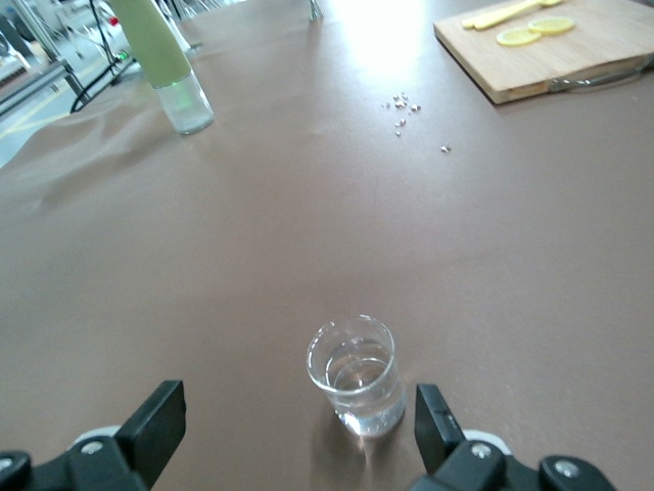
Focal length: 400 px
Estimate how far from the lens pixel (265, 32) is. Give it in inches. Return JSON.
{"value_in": 42.5}
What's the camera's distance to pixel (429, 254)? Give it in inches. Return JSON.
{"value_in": 12.9}
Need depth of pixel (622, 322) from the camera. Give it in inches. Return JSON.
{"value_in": 9.6}
